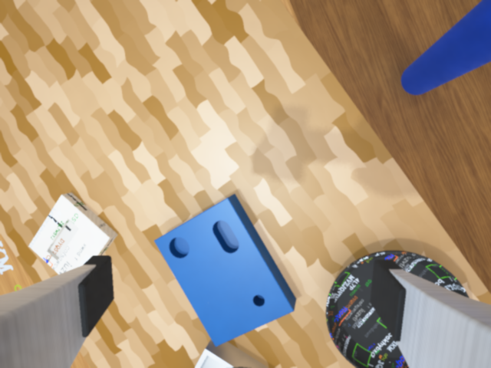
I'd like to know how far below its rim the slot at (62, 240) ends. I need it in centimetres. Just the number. 0.4
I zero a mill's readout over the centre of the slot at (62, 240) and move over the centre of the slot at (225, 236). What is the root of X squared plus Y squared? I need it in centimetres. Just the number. 15.0
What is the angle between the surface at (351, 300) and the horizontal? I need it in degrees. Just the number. 0
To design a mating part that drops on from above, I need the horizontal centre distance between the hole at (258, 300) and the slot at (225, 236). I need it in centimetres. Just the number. 5.3
